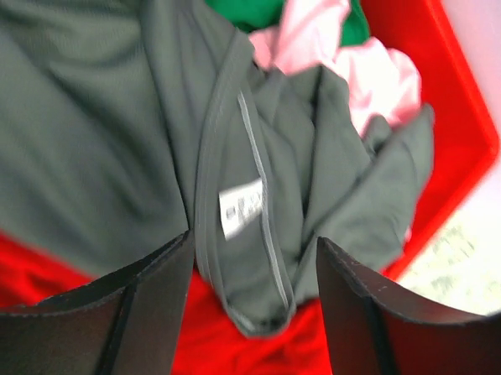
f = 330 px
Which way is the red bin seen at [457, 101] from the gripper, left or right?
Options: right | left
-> right
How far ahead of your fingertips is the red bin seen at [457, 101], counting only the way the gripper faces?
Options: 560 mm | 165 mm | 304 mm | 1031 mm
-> 165 mm
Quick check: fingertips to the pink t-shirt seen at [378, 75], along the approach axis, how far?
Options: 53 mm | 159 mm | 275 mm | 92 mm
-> 159 mm
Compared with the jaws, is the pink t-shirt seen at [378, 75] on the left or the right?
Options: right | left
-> right
